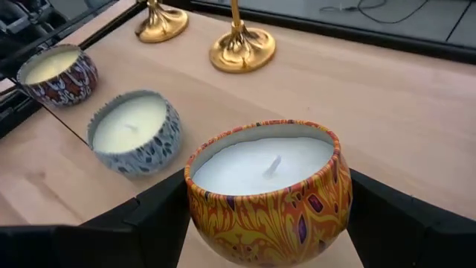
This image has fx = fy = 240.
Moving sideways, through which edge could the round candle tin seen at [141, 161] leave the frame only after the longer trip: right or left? Right
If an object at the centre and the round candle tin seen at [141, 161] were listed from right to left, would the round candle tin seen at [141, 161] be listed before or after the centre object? After
